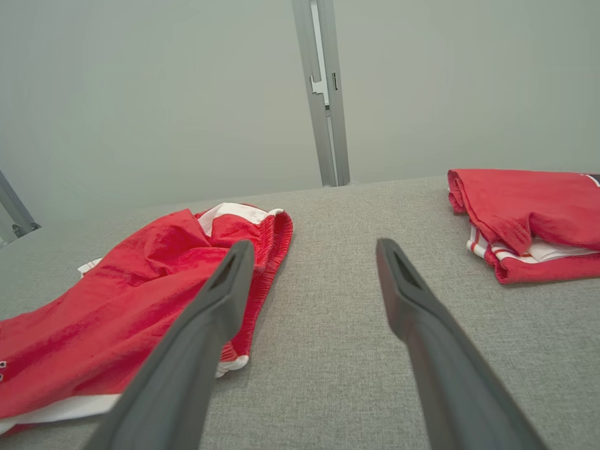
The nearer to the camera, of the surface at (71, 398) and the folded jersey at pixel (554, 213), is the surface at (71, 398).
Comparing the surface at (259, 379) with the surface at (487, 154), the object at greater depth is the surface at (487, 154).
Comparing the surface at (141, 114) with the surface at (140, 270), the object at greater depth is the surface at (141, 114).
